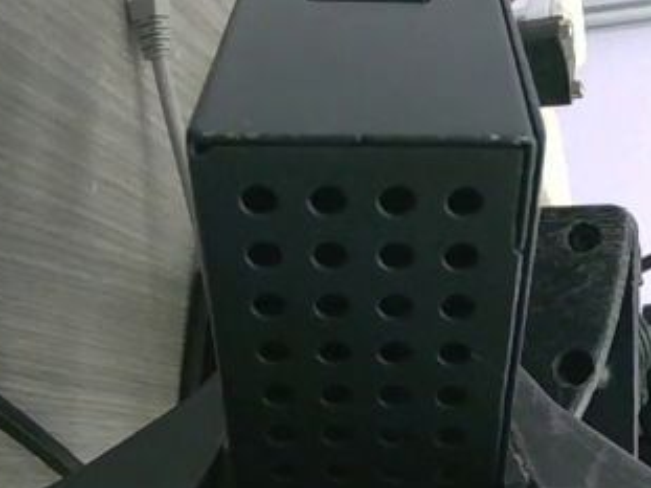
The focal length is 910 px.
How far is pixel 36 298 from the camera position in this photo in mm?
275

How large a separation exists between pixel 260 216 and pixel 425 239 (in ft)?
0.041

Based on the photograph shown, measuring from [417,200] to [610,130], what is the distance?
0.958 meters

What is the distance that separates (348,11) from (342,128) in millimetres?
21

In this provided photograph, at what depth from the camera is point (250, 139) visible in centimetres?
6.4

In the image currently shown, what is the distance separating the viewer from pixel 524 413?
0.099 m

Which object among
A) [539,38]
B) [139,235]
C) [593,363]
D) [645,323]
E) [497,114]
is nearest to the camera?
[497,114]

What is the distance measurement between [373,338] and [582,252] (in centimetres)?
14.7

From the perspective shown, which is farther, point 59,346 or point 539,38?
point 59,346

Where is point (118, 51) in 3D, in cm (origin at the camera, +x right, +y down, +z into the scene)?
(-7.3, -6.9, 32.6)

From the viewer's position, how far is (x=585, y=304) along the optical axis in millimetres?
201

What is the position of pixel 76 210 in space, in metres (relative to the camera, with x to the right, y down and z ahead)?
(-0.079, -0.011, 0.296)

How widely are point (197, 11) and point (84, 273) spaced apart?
14.3 centimetres

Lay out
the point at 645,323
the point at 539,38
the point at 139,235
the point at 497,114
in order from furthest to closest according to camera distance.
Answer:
the point at 139,235 → the point at 645,323 → the point at 539,38 → the point at 497,114

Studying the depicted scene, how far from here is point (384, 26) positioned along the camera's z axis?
0.079 metres

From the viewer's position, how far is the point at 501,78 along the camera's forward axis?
0.230 ft

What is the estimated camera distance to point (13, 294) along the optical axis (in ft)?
0.867

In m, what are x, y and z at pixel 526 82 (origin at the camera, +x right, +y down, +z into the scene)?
(0.016, -0.013, 0.070)

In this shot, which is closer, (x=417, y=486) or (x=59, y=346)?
(x=417, y=486)

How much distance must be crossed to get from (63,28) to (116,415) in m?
0.129

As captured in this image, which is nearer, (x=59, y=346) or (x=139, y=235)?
(x=59, y=346)

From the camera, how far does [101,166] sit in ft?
1.021

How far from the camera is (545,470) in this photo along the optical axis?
8.4 centimetres
